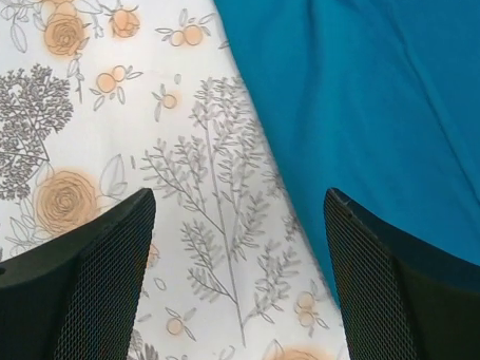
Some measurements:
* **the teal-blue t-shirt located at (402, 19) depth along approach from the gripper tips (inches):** 4.9
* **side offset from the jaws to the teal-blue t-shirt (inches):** right by 3.6
